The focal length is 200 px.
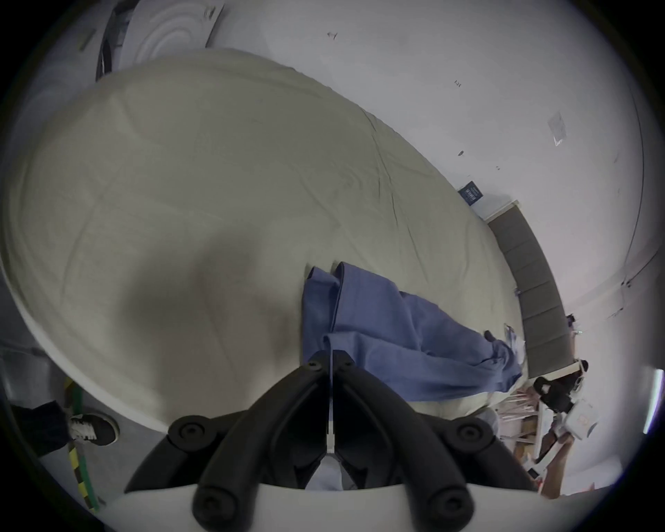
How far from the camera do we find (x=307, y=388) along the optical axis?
2.79 inches

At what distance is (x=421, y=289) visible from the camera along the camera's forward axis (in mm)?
299

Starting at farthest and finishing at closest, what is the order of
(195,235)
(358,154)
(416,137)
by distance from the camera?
(416,137)
(358,154)
(195,235)

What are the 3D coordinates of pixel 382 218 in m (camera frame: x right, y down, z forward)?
(0.085, -0.082, 0.319)

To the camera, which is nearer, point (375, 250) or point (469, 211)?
point (375, 250)

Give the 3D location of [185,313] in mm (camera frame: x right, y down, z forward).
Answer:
(-110, 35, 118)

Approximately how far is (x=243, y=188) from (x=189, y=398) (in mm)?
204

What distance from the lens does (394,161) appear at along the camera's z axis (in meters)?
0.496

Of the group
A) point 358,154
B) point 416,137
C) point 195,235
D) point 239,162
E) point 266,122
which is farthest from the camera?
point 416,137

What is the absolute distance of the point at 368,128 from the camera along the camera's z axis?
53.9 cm

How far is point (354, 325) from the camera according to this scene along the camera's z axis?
0.609ft

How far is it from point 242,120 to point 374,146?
14.22 inches

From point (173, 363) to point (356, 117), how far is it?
75.6cm

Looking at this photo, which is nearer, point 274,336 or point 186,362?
point 186,362

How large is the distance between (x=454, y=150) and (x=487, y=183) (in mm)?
370

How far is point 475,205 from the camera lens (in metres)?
1.168

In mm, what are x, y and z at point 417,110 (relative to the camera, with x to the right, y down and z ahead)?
(451, -837, 770)

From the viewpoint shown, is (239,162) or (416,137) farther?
(416,137)

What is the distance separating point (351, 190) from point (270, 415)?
30.9 cm

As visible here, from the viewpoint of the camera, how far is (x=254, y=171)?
0.689 ft

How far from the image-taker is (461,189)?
3.613ft

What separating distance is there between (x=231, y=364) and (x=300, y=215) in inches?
6.66

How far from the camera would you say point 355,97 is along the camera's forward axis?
0.774 m
